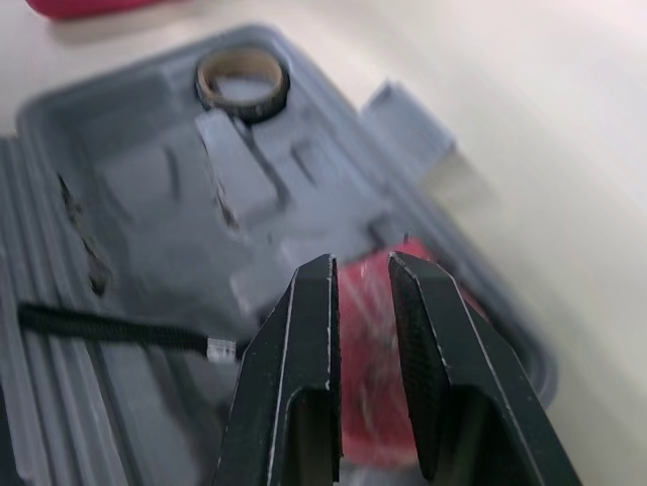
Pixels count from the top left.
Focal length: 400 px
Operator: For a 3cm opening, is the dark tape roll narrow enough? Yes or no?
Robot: No.
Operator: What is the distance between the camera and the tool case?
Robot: Approximately 14.1cm.
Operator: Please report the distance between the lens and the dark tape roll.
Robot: It's roughly 18.4cm from the lens.
